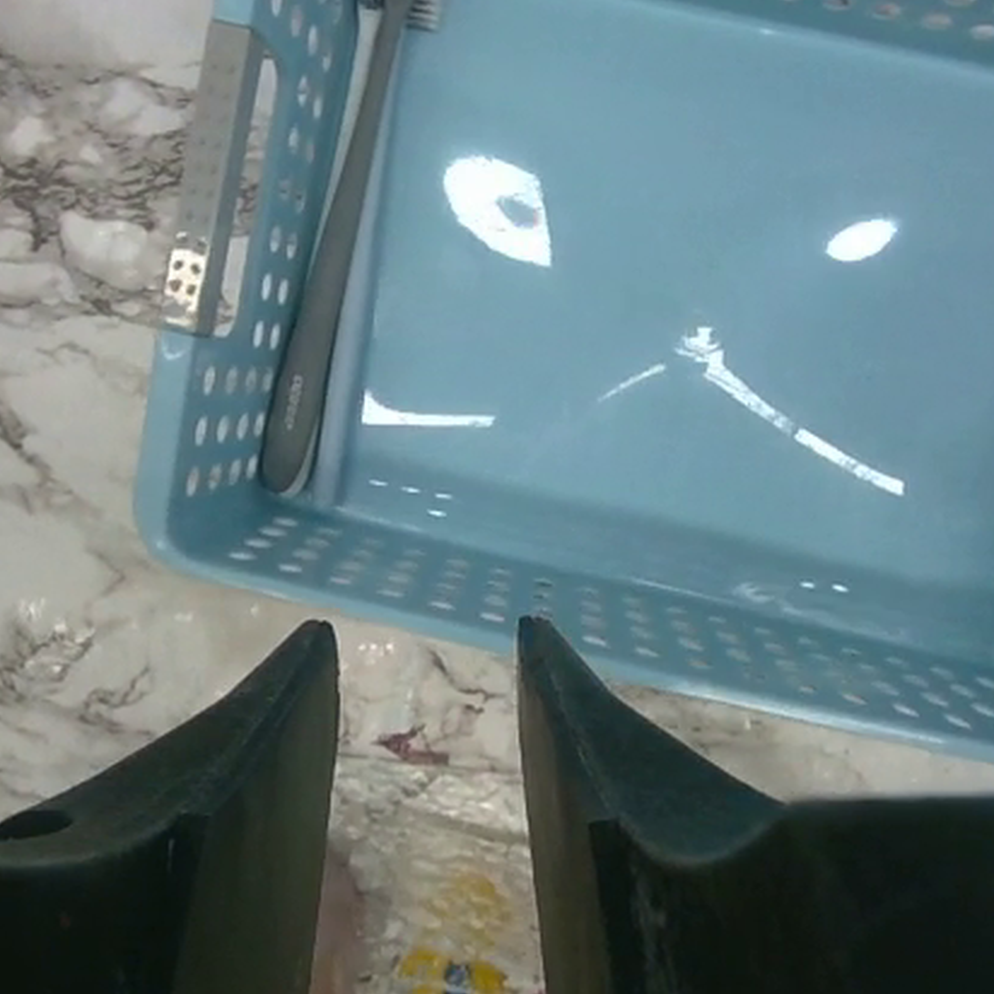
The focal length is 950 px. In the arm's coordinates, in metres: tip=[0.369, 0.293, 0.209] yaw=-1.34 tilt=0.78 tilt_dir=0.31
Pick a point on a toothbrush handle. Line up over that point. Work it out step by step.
Toothbrush handle: at (297, 401)
Spot straight below the gripper: (491, 523)
Offset right in the picture ≈ -0.063 m
Offset up in the picture ≈ 0.043 m
Picture right, in the arm's axes = (cos(yaw), sin(yaw)) = (cos(-1.34), sin(-1.34)) = (0.229, -0.973)
Picture up, in the arm's axes = (-sin(yaw), cos(yaw)) = (0.973, 0.229)
Move = offset right × picture right + offset up × picture up = -0.063 × (0.229, -0.973) + 0.043 × (0.973, 0.229) = (0.027, 0.071) m
Target = tip + move = (0.369, 0.293) + (0.027, 0.071) = (0.396, 0.364) m
Distance to move = √(0.027² + 0.071²) = 0.076 m
Lined up before the move (within 0.02 m)? 0.076 ≥ 0.02, so no
